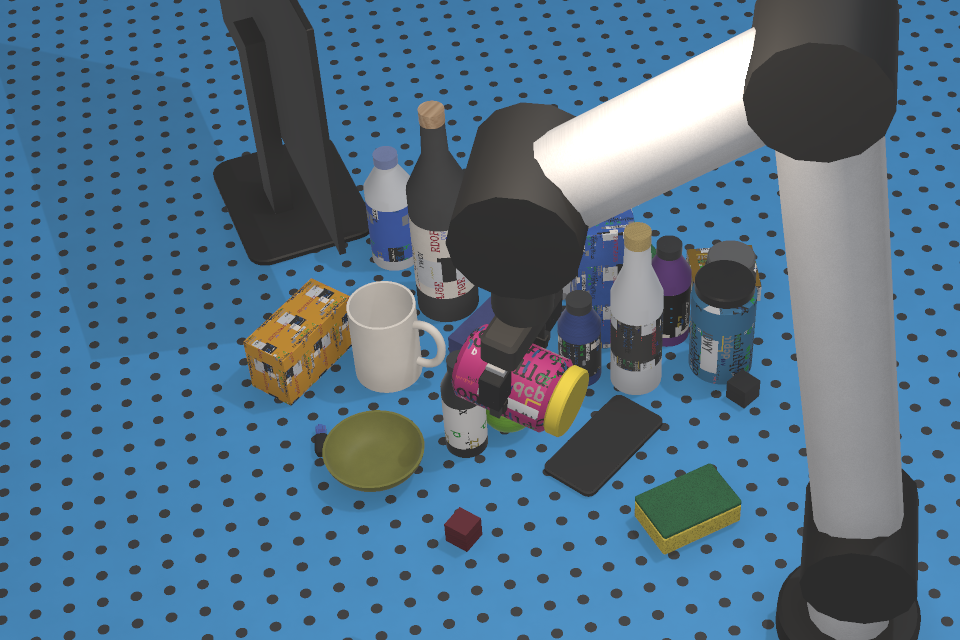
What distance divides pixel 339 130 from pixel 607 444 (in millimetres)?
688

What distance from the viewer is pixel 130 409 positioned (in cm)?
206.6

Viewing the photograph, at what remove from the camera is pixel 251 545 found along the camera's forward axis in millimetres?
1912

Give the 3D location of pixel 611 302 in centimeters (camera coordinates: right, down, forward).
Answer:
(14.8, -2.0, 196.4)

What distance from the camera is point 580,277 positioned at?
6.592 ft

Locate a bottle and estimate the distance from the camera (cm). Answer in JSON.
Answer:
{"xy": [636, 317], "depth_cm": 194.9}

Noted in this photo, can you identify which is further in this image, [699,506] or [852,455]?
[699,506]

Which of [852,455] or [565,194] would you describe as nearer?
[565,194]

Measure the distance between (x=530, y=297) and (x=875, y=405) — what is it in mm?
330

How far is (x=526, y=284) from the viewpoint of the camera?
1.402m

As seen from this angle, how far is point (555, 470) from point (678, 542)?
16.9 centimetres

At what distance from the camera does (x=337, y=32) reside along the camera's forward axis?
2.584 m

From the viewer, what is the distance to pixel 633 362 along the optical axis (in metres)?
2.001

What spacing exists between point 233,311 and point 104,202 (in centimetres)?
29.3

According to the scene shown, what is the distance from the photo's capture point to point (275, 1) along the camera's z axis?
6.416ft

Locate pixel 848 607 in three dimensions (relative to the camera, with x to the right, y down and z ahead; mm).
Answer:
(354, 276, 1673)

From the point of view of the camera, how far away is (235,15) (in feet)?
7.483

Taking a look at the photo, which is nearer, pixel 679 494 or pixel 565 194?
pixel 565 194
